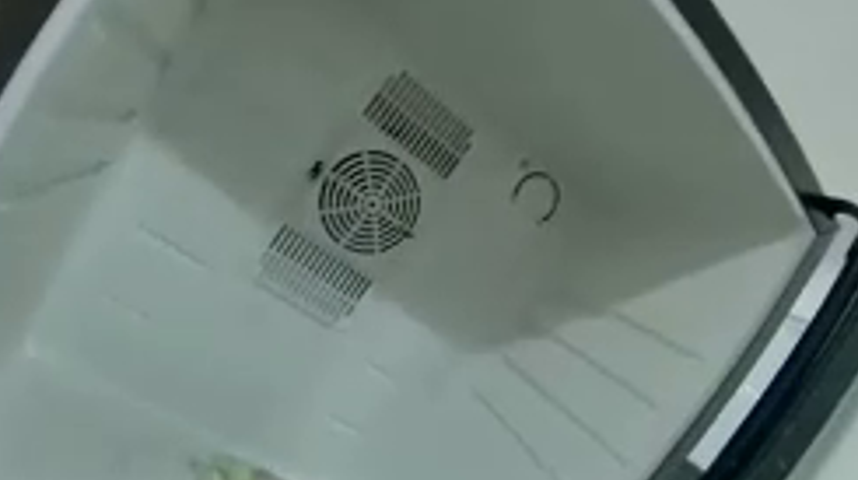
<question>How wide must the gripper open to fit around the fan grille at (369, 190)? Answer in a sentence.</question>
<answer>The width of the fan grille at (369, 190) is 81 mm.</answer>
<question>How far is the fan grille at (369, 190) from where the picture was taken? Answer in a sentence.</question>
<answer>Relative to the camera, the fan grille at (369, 190) sits at a depth of 410 mm.</answer>
